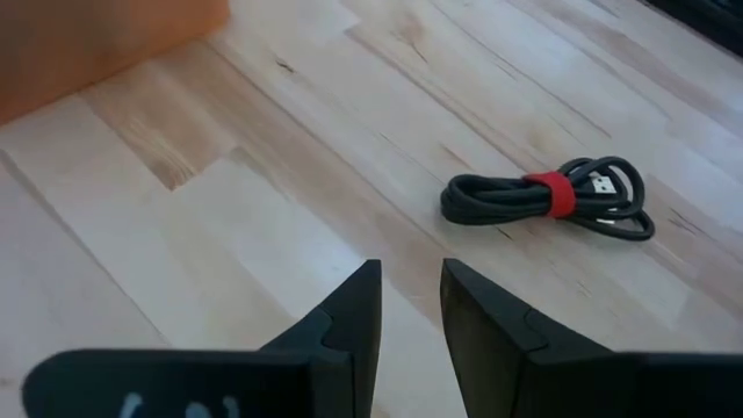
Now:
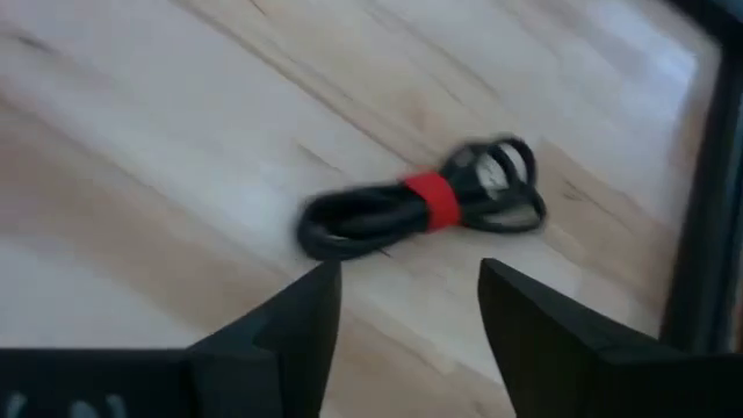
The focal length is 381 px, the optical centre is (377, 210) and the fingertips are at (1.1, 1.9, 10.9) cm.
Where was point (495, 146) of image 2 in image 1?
[604, 166]
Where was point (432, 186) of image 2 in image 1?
[553, 178]
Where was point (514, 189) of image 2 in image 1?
[623, 205]
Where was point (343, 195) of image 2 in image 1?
[480, 176]
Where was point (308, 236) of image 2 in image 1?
[451, 196]
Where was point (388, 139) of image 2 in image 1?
[513, 154]
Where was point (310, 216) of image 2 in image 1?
[452, 185]
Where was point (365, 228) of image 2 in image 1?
[497, 197]
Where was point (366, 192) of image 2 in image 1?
[497, 180]
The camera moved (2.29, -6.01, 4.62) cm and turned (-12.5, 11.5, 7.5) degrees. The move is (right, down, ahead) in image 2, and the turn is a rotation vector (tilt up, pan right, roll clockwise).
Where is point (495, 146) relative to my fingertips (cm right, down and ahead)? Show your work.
Match in image 1: (604, 166)
Lens distortion: small
Corrected for the turn = (604, 166) rotated by (12.5, -11.5, -7.5) degrees = (507, 62)
Parallax in y = 62 - 146 = -84 px
Pixels from centre = 62 - 210 = -148 px
Depth = (focal length × move down - pixels from centre × move ahead) / parallax = (381 × (-6.01) - (-148) × 4.62) / (-84) = (-2289.81 - (-683.76)) / (-84) = -1606.05 / (-84) = 19.1 cm
Right of the camera = (x - centre x) × depth / focal length = (495 - 377) × 19.1 / 381 = 5.9 cm
Down from the camera = (y - centre y) × depth / focal length = (146 - 210) × 19.1 / 381 = -3.2 cm
Offset = (right, down, depth) - fingertips = (5.9, -3.2, 19.1) - (1.1, 1.9, 10.9) = (4.8, -5.1, 8.2) cm
If I closed now, would that point be between the fingertips? no
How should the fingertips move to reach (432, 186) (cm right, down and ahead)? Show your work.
Match in image 1: (553, 178)
Lens distortion: small
Corrected for the turn = (553, 178) rotated by (12.5, -11.5, -7.5) degrees = (462, 79)
Parallax in y = 79 - 186 = -107 px
Pixels from centre = 79 - 210 = -131 px
Depth = (focal length × move down - pixels from centre × move ahead) / parallax = (381 × (-6.01) - (-131) × 4.62) / (-107) = (-2289.81 - (-605.22)) / (-107) = -1684.59 / (-107) = 15.7 cm
Right of the camera = (x - centre x) × depth / focal length = (432 - 377) × 15.7 / 381 = 2.3 cm
Down from the camera = (y - centre y) × depth / focal length = (186 - 210) × 15.7 / 381 = -1.0 cm
Offset = (right, down, depth) - fingertips = (2.3, -1.0, 15.7) - (1.1, 1.9, 10.9) = (1.2, -2.9, 4.8) cm
If I closed now, would that point be between the fingertips? no
